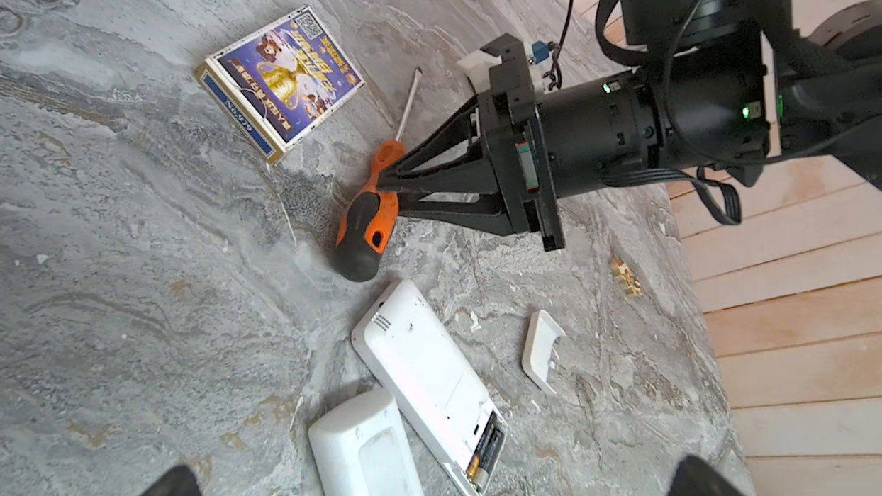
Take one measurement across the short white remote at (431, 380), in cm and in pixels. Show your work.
Real size ≈ 12.9 cm
Edge pixels: (374, 304), (495, 465)
Apparent size = √((495 − 374)² + (465 − 304)²) = 201 px
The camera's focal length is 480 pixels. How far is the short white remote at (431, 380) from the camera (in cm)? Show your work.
Distance from the camera = focal length × real size / apparent size = 480 × 12.9 / 201 = 30.8 cm
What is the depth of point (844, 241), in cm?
66.3
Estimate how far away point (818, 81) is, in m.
0.194
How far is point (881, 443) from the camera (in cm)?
61.5
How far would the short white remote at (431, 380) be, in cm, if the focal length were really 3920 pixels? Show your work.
Distance from the camera = focal length × real size / apparent size = 3920 × 12.9 / 201 = 251.6 cm
